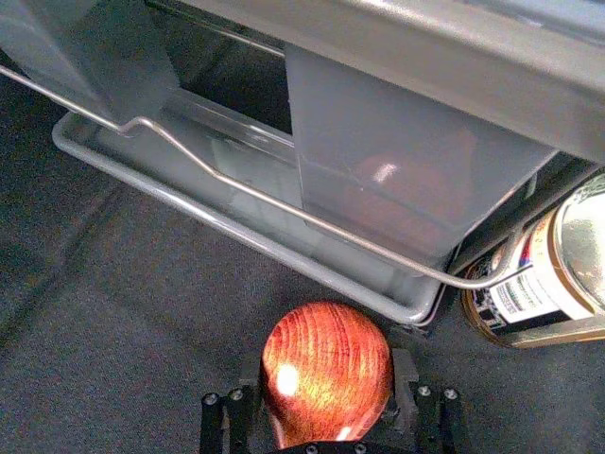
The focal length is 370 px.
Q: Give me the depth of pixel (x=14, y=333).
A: approximately 19.9 centimetres
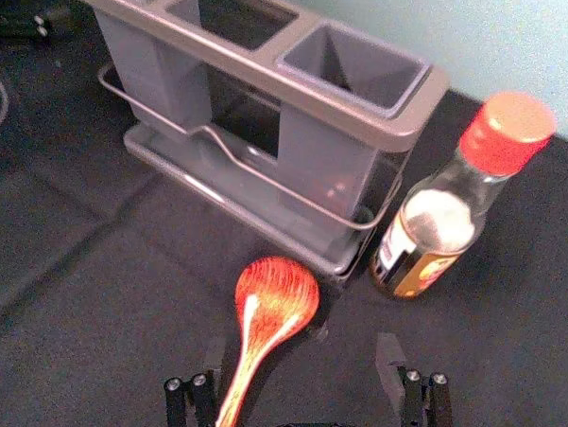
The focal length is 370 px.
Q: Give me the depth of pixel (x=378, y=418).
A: approximately 25.3 centimetres
